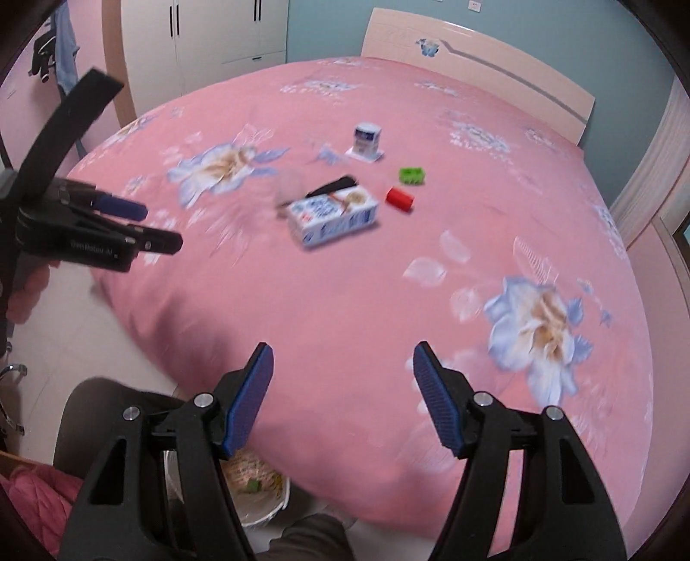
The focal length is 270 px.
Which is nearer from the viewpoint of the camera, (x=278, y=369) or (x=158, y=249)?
(x=158, y=249)

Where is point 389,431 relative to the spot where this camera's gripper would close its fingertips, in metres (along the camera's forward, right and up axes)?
(0.088, 0.043, -0.102)

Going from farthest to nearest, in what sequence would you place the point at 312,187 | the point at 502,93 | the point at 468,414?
1. the point at 502,93
2. the point at 312,187
3. the point at 468,414

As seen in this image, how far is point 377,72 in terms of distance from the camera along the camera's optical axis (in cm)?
113.0

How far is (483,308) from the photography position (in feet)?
0.98

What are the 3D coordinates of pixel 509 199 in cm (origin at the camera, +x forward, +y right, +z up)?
(47.2, 36.5, 18.1)

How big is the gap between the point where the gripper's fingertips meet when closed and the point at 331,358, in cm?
13.0

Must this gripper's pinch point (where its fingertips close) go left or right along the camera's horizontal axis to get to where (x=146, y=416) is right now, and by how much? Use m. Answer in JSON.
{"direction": "left", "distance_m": 0.067}

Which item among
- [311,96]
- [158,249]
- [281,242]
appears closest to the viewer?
[158,249]

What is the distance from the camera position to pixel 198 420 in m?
0.06

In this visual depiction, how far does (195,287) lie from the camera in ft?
0.92

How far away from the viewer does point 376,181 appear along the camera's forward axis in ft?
1.42

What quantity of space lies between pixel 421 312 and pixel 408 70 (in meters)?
1.80

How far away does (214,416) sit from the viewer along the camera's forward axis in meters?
0.07

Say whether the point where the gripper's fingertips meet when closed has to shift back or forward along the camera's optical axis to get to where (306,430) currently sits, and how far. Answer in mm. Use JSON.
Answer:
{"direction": "forward", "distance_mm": 90}

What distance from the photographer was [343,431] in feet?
0.71

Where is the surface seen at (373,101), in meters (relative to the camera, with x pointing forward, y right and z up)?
(0.733, 0.104, 0.606)

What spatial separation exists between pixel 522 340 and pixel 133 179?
0.75 m

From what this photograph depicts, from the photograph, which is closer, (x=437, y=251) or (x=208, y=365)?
(x=208, y=365)

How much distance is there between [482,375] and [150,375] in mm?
920

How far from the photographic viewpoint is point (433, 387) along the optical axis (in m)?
0.09

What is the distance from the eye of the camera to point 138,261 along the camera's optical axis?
0.984ft

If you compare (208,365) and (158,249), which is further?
(208,365)

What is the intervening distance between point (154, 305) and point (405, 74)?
66.67 inches

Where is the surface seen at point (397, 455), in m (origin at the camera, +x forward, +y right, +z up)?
(0.206, 0.052, -0.161)

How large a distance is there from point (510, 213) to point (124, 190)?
776 mm

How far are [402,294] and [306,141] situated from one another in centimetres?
38.4
